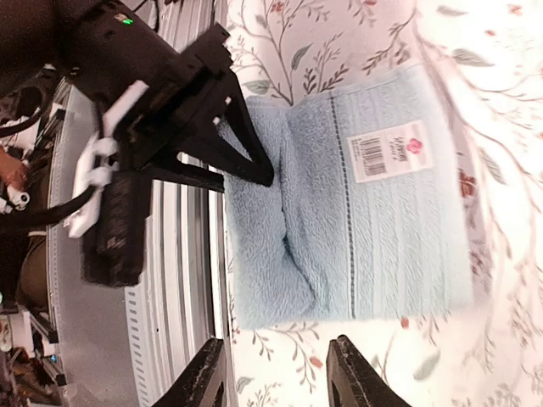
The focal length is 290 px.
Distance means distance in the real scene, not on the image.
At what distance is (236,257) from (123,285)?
0.284ft

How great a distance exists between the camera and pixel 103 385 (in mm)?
352

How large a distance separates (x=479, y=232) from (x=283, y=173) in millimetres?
133

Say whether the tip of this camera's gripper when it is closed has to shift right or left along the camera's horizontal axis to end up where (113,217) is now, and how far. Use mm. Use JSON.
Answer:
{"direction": "left", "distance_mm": 66}

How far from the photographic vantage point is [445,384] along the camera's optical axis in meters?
0.135

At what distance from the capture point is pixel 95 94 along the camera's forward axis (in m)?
0.131

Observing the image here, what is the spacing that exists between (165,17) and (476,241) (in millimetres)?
468

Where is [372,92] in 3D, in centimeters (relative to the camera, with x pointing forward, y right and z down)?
(18.0, 6.8, -7.4)

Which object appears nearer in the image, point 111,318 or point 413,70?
point 413,70

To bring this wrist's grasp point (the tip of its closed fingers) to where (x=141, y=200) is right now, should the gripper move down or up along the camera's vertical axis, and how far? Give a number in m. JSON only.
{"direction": "up", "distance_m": 0.053}

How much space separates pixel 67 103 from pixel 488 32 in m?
0.837

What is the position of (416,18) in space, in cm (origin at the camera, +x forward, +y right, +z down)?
(17.0, 10.8, -13.8)

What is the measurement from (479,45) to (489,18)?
1.15 inches

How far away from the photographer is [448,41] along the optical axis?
156 millimetres

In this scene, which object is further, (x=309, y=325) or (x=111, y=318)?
(x=111, y=318)

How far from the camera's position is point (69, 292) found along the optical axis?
1.446 ft

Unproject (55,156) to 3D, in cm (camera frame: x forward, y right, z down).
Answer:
(58.1, -54.8, -11.3)

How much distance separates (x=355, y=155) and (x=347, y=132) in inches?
0.67

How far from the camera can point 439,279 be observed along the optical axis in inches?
5.84

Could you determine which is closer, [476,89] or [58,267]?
[476,89]

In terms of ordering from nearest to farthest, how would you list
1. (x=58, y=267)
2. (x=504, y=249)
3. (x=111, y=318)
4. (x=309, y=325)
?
(x=504, y=249), (x=309, y=325), (x=111, y=318), (x=58, y=267)

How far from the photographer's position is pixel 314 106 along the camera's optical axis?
20.0cm

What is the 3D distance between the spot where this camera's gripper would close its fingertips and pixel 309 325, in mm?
107

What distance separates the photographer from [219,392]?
3.20 inches

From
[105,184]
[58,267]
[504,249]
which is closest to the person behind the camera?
[105,184]

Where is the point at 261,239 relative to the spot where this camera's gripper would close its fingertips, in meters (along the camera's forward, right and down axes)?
(0.088, -0.008, -0.028)

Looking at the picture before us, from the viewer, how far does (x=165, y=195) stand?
11.45 inches
